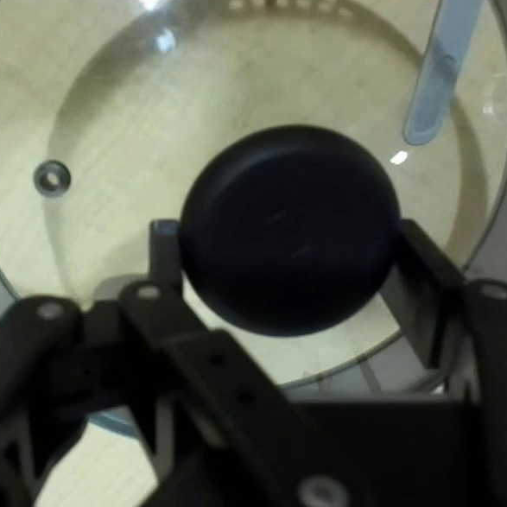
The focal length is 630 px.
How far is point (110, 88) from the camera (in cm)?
29.9
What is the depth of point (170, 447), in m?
0.104
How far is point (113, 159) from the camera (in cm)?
31.1
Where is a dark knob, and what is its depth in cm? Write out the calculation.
Pixel: (292, 213)
Opposite edges: (198, 292), (383, 169)
Apparent span = √((383 - 198)² + (292 - 169)²) = 222 px
Actual span ≈ 5.3 cm
Distance = focal length · actual span / apparent span = 630 · 5.3 / 222 = 15.0 cm
